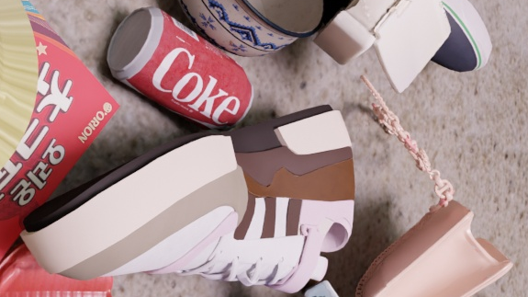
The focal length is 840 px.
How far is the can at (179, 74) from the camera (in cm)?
57.6
